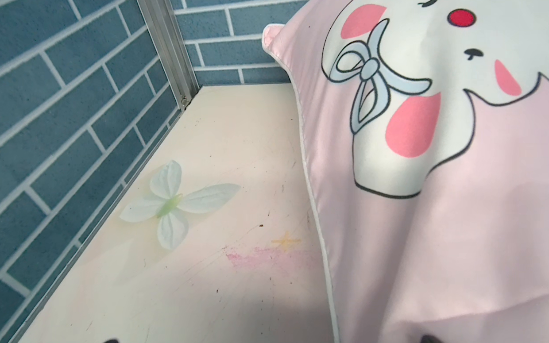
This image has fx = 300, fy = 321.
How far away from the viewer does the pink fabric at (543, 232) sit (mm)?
90 millimetres

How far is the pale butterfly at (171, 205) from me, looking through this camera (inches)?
12.1 inches

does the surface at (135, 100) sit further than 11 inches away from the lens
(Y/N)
Y

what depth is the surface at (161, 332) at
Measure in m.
0.220 metres

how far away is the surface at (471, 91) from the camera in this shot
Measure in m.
0.124 metres

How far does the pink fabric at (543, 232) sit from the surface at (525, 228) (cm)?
0.4 centimetres

